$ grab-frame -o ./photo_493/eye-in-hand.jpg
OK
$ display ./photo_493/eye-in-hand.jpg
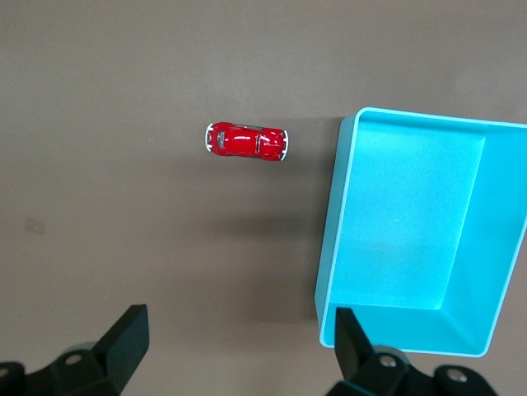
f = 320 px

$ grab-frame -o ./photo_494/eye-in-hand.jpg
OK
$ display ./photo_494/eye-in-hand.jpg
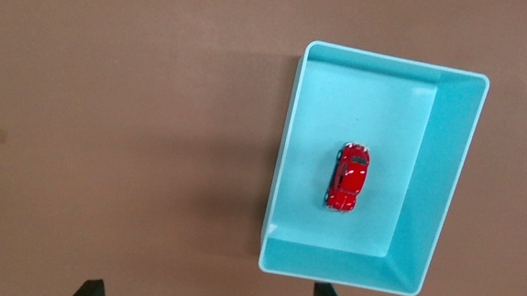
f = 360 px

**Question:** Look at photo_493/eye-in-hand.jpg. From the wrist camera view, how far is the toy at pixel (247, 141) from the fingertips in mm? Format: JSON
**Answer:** {"value_mm": 304}

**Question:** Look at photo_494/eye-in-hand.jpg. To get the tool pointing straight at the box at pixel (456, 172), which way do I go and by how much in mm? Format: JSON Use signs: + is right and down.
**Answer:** {"right_mm": 307, "down_mm": -12}

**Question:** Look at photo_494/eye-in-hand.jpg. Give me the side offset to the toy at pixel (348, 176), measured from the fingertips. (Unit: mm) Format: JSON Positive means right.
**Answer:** {"right_mm": 184}

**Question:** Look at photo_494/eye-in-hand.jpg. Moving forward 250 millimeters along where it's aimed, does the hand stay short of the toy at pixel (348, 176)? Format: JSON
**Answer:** {"value": true}

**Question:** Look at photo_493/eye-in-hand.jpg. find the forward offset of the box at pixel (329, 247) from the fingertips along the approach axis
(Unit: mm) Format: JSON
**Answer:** {"value_mm": 266}

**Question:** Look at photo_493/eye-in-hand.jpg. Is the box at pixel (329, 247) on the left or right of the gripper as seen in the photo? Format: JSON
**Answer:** {"value": "right"}

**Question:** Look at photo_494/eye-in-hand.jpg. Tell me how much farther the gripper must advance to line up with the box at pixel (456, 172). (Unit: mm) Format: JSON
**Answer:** {"value_mm": 306}

